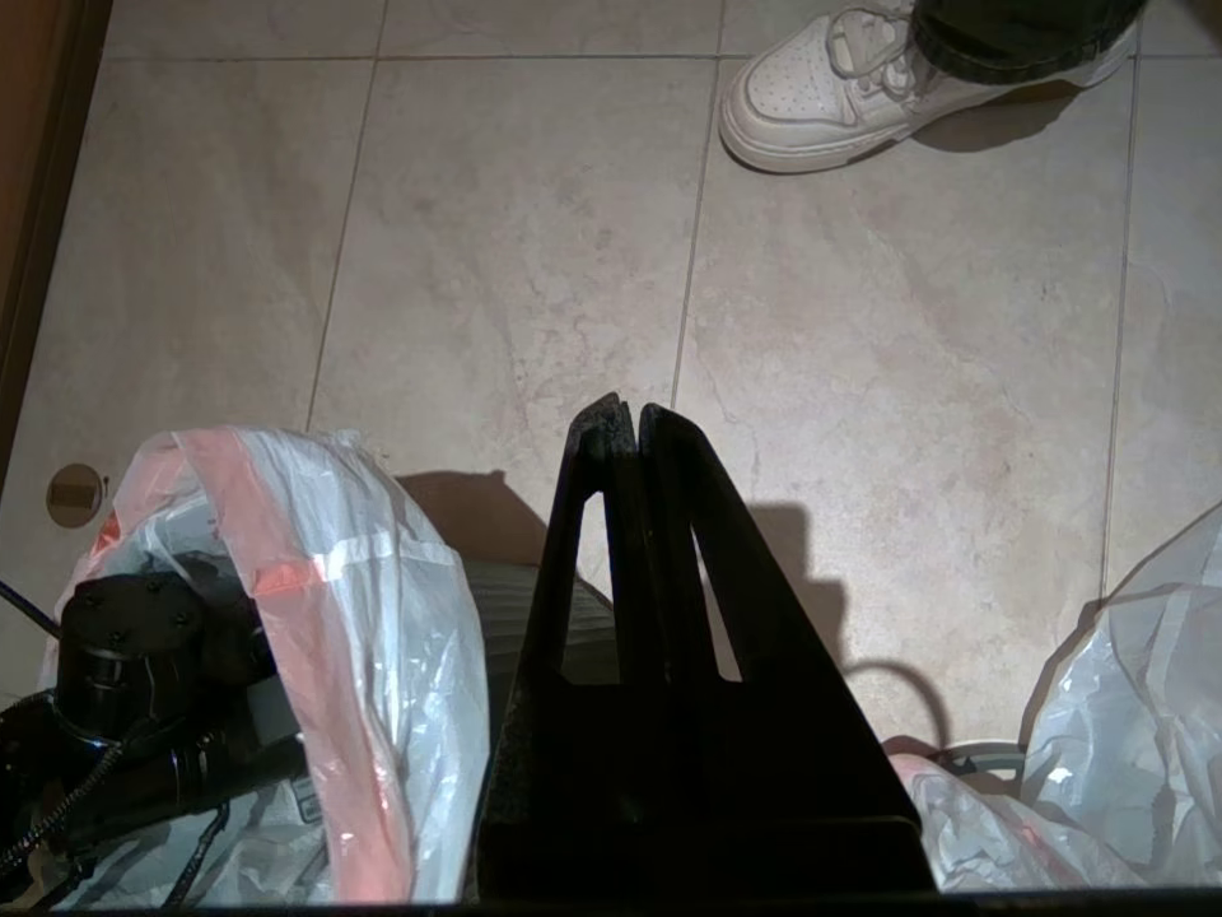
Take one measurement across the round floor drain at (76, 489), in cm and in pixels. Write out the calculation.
True size ≈ 5.9 cm
Edges: (64, 527), (85, 465)
Size in the image = √((85 − 64)² + (527 − 465)²) = 65 px
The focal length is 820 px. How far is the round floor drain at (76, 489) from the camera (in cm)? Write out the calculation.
Distance from the camera = focal length × true size ÷ size in the image = 820 × 5.9 ÷ 65 = 74.4 cm
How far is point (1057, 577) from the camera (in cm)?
55.2
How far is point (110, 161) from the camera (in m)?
0.776
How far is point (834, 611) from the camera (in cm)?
58.4
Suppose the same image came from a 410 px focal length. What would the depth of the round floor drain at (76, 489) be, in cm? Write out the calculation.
Distance from the camera = focal length × true size ÷ size in the image = 410 × 5.9 ÷ 65 = 37.2 cm
